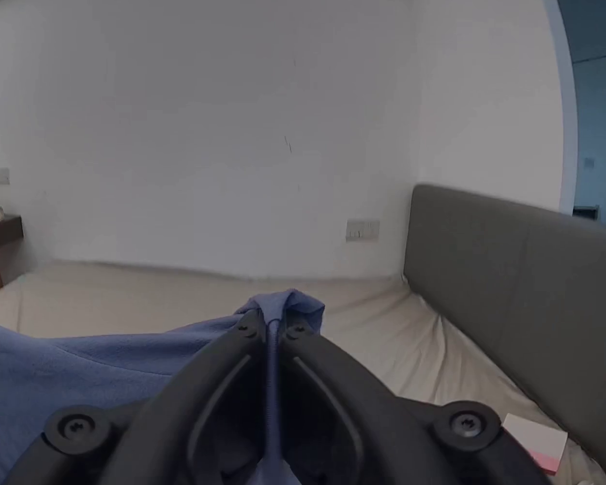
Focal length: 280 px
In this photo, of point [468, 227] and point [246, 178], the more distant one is point [246, 178].
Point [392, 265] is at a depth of 1502 millimetres.
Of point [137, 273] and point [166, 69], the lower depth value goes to point [166, 69].
